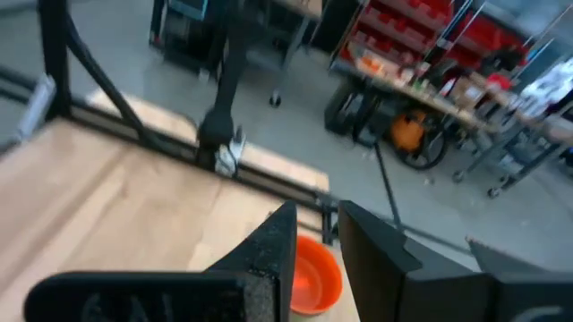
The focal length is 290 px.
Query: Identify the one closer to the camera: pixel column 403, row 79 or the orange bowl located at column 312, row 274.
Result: The orange bowl located at column 312, row 274 is the nearer one.
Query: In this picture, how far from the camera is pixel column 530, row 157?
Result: That's 344.7cm.
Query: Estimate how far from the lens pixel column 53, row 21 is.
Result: About 55.6cm.
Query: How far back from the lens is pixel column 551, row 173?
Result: It's roughly 524.8cm from the lens.
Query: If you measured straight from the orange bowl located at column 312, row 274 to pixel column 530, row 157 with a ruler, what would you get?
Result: 417.0cm
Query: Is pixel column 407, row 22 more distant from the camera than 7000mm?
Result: Nope.
